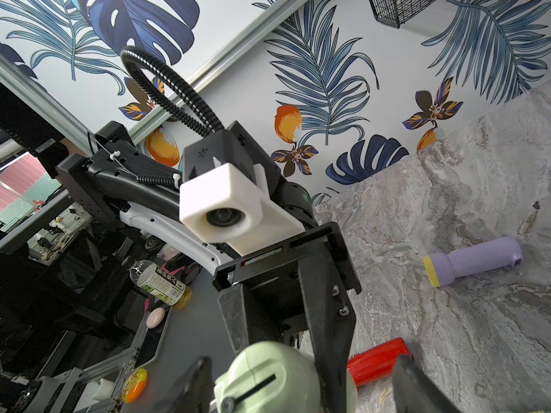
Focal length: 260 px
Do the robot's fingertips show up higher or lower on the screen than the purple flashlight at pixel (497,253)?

lower

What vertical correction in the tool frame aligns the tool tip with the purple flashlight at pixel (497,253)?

down by 10.6 cm

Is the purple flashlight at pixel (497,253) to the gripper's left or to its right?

right

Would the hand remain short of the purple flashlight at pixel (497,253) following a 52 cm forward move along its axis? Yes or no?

no

